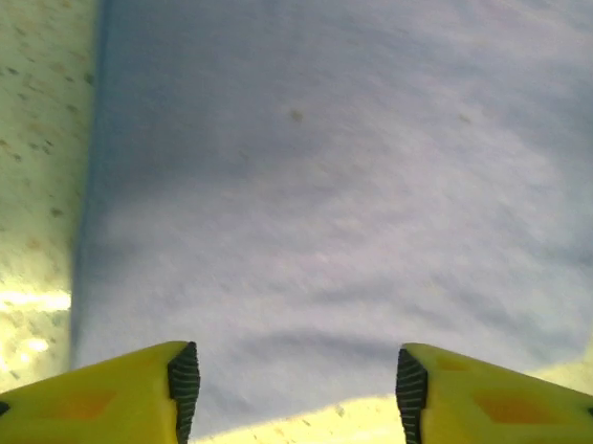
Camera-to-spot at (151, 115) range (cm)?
12.3
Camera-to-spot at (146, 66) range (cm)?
11.8
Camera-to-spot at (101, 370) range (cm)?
7.4
